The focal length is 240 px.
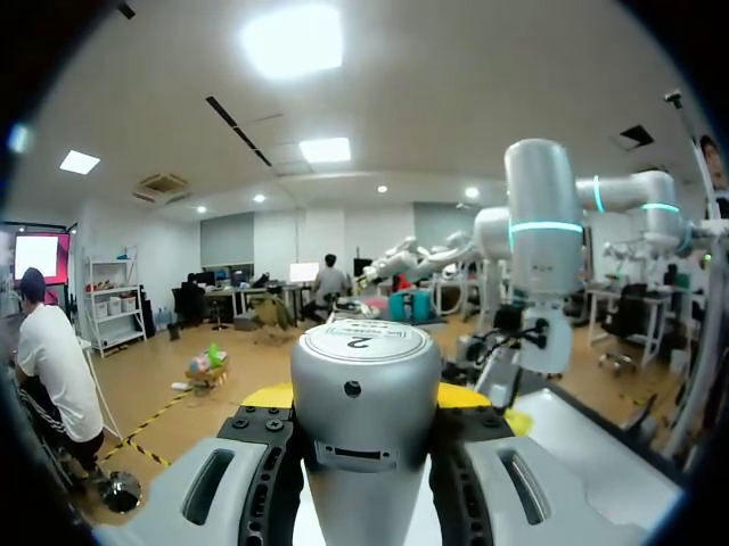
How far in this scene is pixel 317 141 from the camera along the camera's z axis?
8.176ft

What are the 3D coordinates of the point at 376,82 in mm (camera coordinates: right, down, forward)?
(50, -1681, 1520)

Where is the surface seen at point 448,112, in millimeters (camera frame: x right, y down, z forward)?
(792, -1732, 1923)

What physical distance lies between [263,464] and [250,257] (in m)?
5.336

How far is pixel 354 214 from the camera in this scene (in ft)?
15.364

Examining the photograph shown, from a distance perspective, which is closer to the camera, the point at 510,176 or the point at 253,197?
the point at 510,176

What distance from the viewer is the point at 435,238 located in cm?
472.9

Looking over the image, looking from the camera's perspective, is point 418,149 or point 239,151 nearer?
point 239,151

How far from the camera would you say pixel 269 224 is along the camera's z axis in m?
4.689

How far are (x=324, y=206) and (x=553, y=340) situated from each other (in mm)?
4869

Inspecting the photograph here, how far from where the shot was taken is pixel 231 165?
269.4cm

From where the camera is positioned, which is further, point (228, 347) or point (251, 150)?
point (228, 347)

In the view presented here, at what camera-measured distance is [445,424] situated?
0.067 metres

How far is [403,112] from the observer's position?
198.3 cm

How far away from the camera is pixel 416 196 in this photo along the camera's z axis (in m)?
4.591

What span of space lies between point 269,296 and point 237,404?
1.953m

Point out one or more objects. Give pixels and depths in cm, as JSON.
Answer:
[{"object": "probe", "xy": [365, 398], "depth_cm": 6.2}]

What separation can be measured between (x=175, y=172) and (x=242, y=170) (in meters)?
1.062
